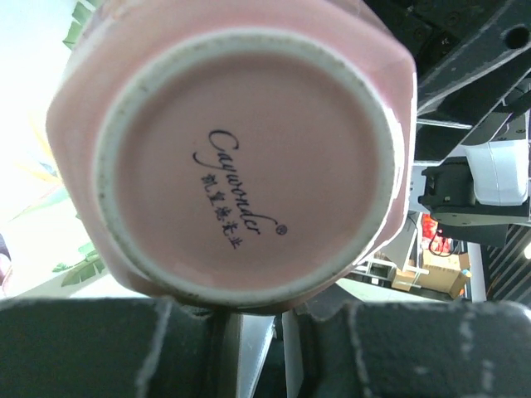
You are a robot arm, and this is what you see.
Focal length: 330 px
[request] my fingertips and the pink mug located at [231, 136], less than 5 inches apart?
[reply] Yes.
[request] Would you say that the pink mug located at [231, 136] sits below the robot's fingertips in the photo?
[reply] No.
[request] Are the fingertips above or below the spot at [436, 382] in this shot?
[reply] Above.
